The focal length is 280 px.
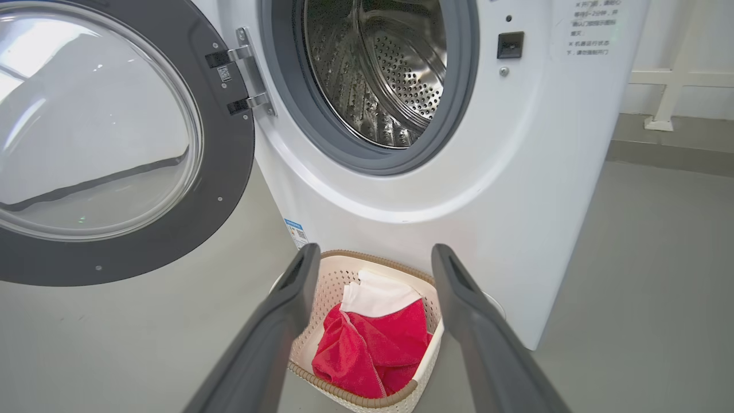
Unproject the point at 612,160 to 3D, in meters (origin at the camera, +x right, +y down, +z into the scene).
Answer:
(0.844, -0.240, 0.936)

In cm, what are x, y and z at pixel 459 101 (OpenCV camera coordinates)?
(10.8, -15.1, 32.4)

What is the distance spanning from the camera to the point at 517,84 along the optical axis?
0.28 metres

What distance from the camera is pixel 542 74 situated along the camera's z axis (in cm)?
25.6

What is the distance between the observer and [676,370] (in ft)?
1.43

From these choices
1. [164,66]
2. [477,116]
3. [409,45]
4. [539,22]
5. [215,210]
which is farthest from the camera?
[409,45]

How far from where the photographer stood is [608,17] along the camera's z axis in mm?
203

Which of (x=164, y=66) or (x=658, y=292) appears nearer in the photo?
(x=164, y=66)

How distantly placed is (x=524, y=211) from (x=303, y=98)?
0.41 metres

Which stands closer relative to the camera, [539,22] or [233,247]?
[539,22]

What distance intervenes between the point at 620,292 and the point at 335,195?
0.63m

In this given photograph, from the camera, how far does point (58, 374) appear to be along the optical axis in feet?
2.13

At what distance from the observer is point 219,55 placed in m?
0.45

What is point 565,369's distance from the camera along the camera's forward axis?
18.72 inches

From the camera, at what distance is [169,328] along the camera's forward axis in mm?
713

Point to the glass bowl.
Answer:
(97,132)

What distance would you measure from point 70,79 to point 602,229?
109.2cm

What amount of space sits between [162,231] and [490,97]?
53.7 centimetres
